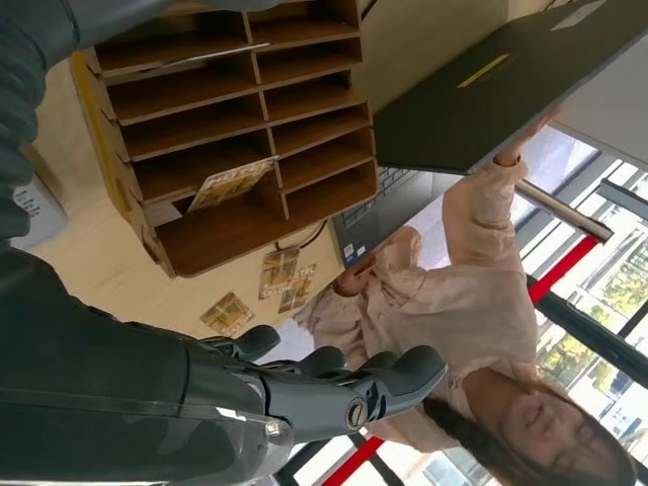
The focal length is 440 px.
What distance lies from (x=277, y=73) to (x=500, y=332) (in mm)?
669

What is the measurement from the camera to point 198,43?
0.28 m

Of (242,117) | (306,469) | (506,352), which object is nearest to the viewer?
(242,117)

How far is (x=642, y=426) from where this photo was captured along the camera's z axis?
9.299 ft

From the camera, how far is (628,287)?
10.871ft

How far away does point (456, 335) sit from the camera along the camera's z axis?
83.1cm

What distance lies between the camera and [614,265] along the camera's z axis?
342.1 centimetres

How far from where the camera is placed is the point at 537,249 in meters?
3.60

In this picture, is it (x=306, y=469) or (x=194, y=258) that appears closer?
(x=194, y=258)

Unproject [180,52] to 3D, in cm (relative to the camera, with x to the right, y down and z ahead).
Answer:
(-8.7, -11.6, 26.4)

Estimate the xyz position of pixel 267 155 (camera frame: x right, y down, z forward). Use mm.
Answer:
(-40, -62, 311)

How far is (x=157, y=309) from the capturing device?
1.579 feet

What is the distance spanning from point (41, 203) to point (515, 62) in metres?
0.43

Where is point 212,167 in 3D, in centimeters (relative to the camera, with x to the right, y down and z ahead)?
(-7.6, -5.1, 29.7)

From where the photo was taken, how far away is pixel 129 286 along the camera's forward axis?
17.19 inches

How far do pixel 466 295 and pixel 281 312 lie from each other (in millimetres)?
382

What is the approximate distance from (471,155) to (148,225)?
221 millimetres

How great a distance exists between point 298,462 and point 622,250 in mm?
2986

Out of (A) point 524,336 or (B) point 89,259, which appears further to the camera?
(A) point 524,336

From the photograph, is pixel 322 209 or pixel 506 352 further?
pixel 506 352

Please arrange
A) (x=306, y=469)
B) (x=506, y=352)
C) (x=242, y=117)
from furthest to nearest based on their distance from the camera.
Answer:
1. (x=306, y=469)
2. (x=506, y=352)
3. (x=242, y=117)

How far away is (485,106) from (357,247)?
34.6 cm

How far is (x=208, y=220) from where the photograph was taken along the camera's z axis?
332mm
